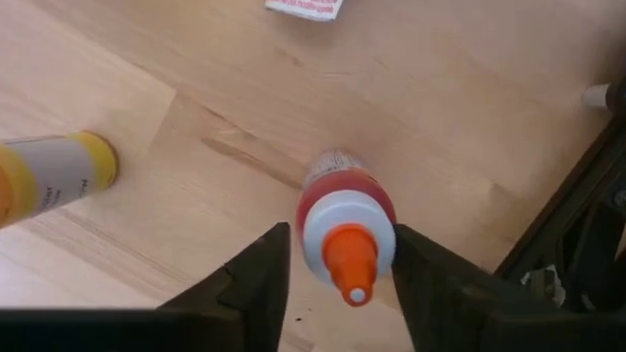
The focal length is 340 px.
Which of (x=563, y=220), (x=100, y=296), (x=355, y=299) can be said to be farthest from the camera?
(x=100, y=296)

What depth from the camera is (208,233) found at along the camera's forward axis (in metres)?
0.195

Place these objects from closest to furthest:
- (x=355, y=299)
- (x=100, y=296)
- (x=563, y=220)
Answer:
(x=355, y=299)
(x=563, y=220)
(x=100, y=296)

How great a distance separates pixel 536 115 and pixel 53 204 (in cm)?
23.8

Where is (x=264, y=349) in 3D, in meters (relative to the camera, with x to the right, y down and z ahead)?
(-0.010, 0.037, 0.071)

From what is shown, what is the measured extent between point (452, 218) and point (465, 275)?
0.129 m

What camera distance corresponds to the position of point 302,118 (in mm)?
181

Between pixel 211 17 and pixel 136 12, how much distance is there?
3.9 centimetres

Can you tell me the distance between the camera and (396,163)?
18.5cm

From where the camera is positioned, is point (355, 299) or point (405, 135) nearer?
point (355, 299)

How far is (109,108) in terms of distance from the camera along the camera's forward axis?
0.601ft

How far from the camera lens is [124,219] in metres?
0.195

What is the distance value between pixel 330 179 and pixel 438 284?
1.90 inches

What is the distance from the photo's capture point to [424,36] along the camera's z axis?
0.172 m

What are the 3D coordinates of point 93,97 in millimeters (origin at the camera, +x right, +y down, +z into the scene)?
(-119, -42, 182)

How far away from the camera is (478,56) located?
0.173 metres

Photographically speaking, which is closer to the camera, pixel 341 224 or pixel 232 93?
pixel 341 224

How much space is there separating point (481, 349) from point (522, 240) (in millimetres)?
154

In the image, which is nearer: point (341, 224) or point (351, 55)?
point (341, 224)

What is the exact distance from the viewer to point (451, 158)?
183 millimetres

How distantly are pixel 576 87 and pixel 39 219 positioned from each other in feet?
1.013

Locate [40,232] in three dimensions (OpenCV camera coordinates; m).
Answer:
(-0.162, 0.033, 0.198)

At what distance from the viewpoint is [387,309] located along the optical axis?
20.1cm
